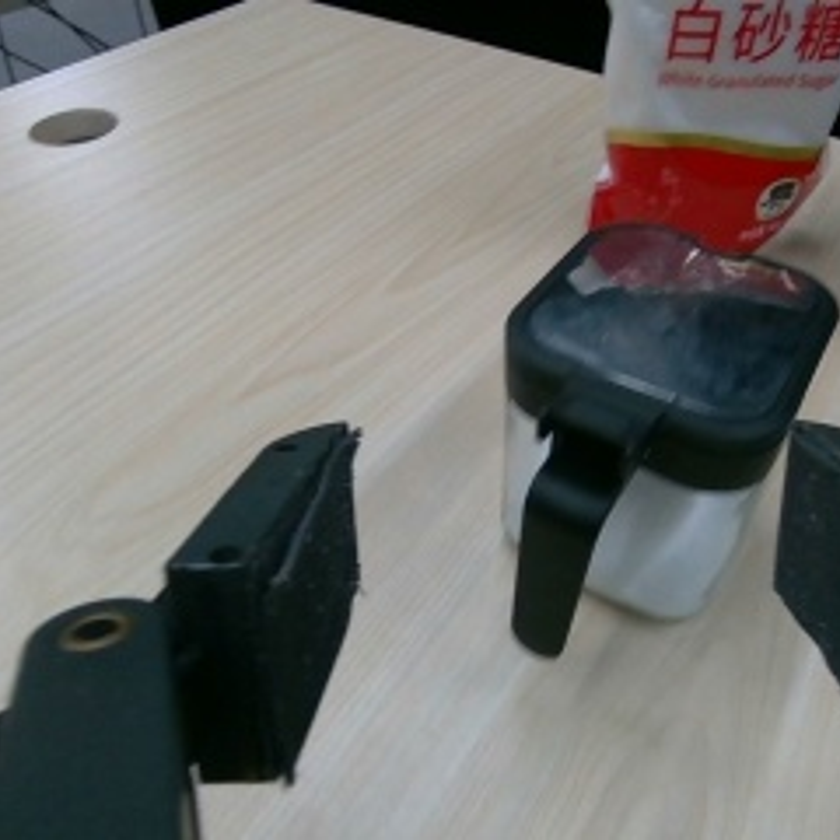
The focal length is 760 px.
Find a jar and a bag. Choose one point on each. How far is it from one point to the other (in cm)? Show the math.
Jar: pixel (670, 421), depth ~ 17.6 cm
Bag: pixel (733, 89), depth ~ 29.9 cm
Difference across the image ~ 14.1 cm
Depth difference = 29.9 - 17.6 = 12.3 cm
Total distance = sqrt(difference across the image**2 + depth difference**2) = sqrt(14.1**2 + 12.3**2) = 18.7 cm
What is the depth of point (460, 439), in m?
0.283
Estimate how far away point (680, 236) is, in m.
0.218
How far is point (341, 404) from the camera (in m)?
0.293
